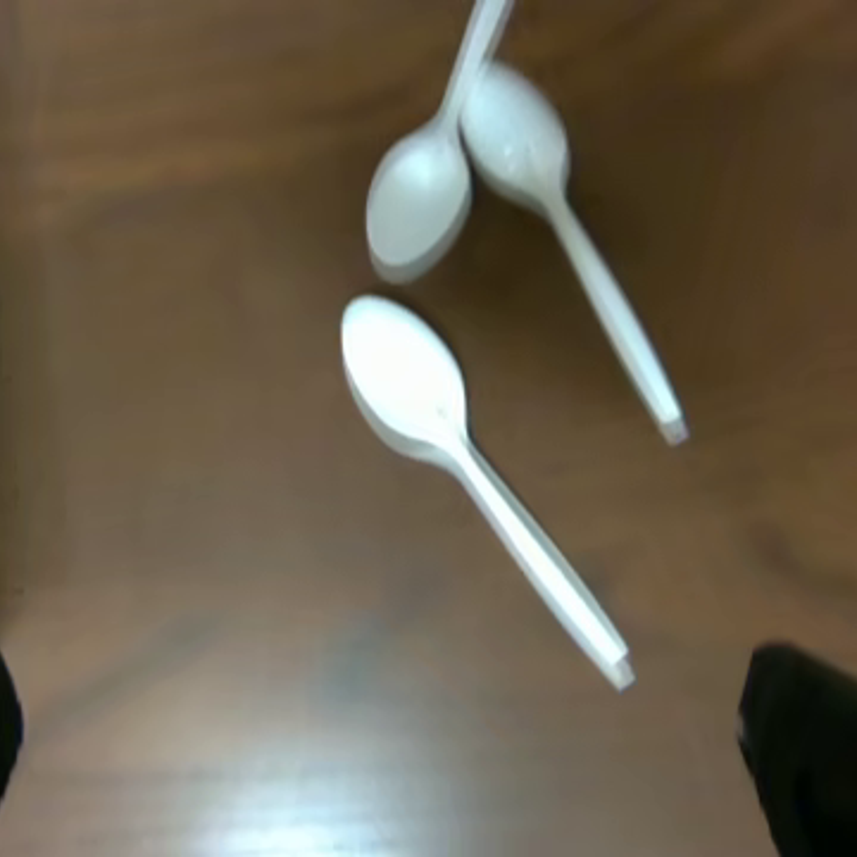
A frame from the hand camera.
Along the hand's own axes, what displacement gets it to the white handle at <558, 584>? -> The gripper should go 7.2 centimetres to the right, 10.6 centimetres down and 17.1 centimetres forward.
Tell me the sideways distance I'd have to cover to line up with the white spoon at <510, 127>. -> Maybe 5.8 centimetres to the right.
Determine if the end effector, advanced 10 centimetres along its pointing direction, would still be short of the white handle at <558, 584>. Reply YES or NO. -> YES
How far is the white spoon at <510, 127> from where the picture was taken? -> It's about 31.7 centimetres away.
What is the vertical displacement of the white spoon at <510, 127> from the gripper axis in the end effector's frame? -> I'd say 5.1 centimetres up.
